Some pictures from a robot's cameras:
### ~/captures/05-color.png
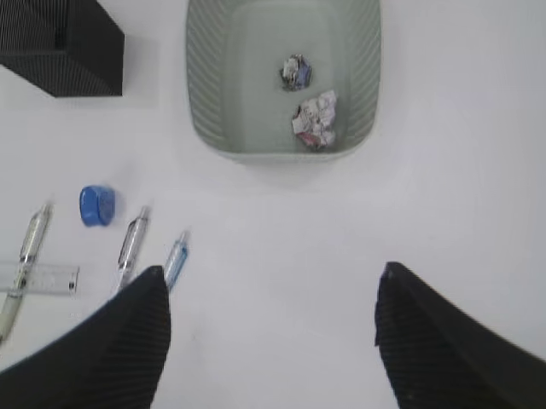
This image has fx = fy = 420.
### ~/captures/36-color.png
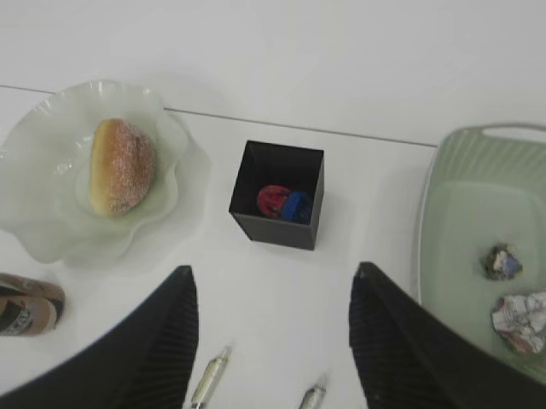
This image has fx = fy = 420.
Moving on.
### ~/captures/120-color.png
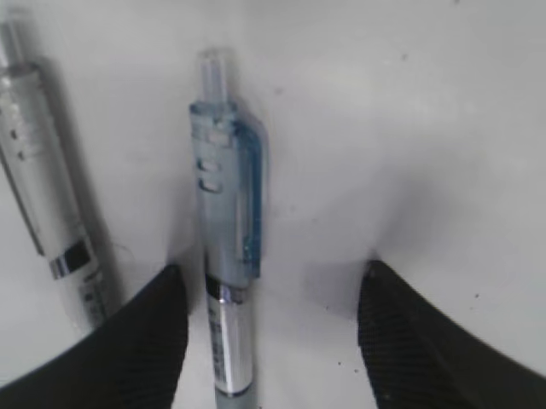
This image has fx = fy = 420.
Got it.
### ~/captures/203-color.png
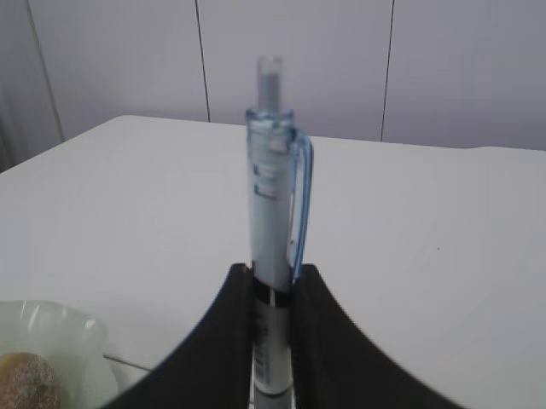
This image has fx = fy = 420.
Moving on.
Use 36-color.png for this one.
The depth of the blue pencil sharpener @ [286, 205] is 423 mm.
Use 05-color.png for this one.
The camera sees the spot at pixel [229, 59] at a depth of 430 mm.
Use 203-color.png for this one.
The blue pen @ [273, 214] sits 98 mm from the camera.
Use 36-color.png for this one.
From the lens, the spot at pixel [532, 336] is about 375 mm away.
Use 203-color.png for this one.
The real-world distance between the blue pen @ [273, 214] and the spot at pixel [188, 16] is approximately 935 mm.
